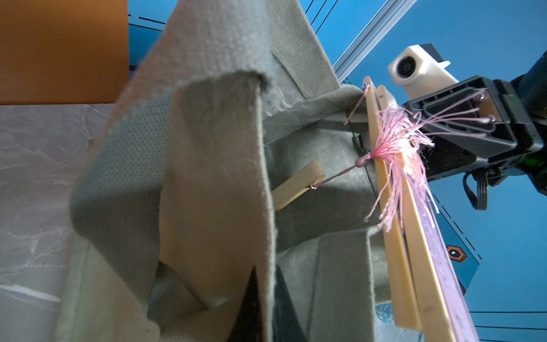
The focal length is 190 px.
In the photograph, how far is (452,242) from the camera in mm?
544

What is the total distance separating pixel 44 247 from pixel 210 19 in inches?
12.98

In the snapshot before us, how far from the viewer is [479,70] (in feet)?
1.447

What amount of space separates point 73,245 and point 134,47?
27.6 centimetres

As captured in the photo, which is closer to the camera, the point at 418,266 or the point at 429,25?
the point at 418,266

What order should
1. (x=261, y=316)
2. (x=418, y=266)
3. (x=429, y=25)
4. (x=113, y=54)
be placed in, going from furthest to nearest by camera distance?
(x=429, y=25) → (x=113, y=54) → (x=418, y=266) → (x=261, y=316)

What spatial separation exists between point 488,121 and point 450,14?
500 mm

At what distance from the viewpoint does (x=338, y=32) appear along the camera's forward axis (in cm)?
51.6

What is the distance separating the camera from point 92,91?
0.317 m

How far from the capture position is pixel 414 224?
9.9cm

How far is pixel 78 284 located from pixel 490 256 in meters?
0.851

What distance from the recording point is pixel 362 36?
0.560 metres

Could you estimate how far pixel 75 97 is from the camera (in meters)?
0.311

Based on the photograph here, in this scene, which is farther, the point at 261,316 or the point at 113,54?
the point at 113,54

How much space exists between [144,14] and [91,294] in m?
0.350

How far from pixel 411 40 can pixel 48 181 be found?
2.633 ft

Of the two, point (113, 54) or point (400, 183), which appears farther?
point (113, 54)

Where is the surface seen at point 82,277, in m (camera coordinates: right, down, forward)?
(-0.224, 0.124, 0.230)

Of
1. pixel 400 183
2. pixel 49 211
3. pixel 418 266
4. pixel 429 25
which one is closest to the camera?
pixel 418 266

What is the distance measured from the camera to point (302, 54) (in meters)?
0.142

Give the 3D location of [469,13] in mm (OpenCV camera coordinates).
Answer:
(459, -328, 432)

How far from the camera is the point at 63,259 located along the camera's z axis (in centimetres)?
22.9

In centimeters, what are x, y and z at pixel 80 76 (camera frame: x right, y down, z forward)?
(-28.6, -13.0, 29.1)
